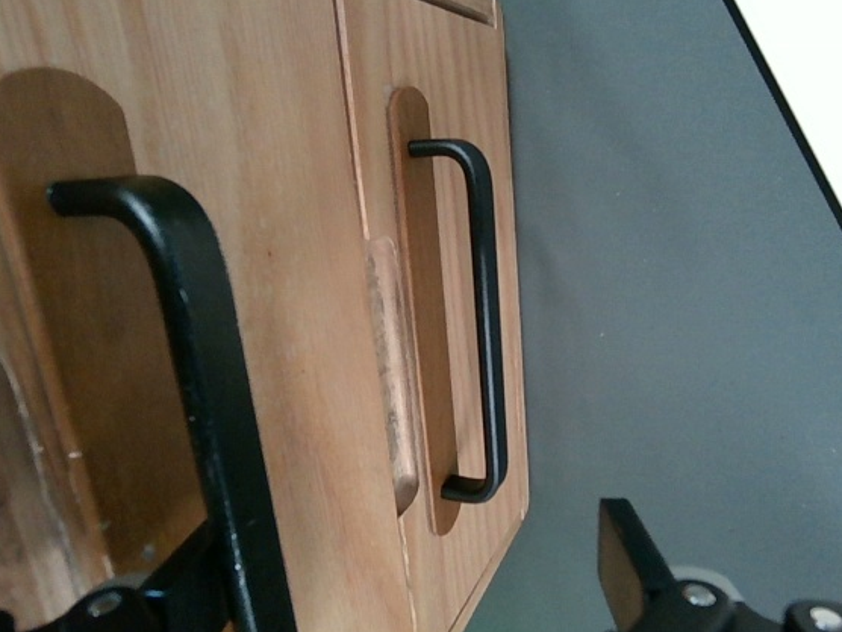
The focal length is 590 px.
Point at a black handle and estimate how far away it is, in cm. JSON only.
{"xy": [162, 214], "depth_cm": 11.1}
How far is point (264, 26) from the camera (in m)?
0.17
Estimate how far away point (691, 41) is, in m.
0.30
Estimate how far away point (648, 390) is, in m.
0.37
